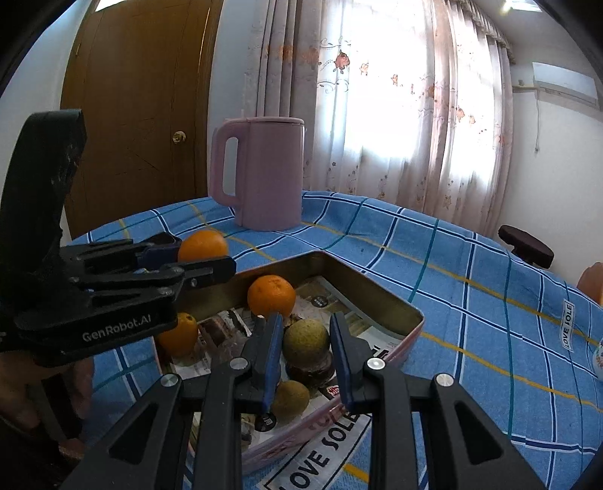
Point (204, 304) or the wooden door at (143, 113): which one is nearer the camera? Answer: Point (204, 304).
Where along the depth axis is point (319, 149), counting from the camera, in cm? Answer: 99.6 cm.
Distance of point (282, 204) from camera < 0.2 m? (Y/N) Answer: N.
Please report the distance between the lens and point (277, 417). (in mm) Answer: 130 mm.
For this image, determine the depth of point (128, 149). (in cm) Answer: 70.1 cm.
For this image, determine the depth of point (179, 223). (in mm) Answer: 410 mm.
